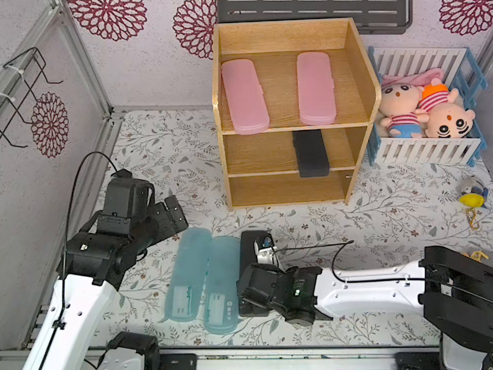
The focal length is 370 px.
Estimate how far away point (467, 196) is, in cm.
98.7
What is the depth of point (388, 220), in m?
0.98
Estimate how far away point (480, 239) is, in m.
0.95
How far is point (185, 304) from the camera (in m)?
0.83
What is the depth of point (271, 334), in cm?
80.5
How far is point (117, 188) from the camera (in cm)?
54.9
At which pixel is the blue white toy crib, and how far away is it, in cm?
(432, 107), 106.5 cm
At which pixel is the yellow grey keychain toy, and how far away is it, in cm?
(474, 198), 97.0 cm
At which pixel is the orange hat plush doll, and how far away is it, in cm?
(441, 115), 104.4 cm
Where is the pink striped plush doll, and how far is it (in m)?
(400, 93), 1.049 m
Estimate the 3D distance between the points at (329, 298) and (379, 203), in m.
0.51
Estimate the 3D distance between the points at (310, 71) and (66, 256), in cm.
59.6
